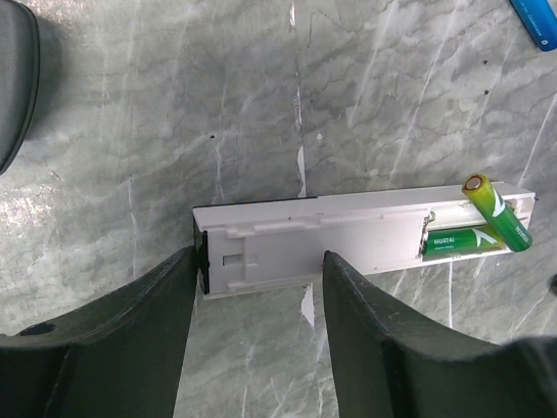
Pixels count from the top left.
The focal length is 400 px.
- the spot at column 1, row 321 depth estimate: 143 millimetres
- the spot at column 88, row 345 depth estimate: 64 millimetres
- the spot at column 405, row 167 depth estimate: 179 millimetres
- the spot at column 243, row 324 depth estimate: 178 millimetres
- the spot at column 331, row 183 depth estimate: 169 millimetres
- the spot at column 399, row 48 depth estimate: 159 millimetres
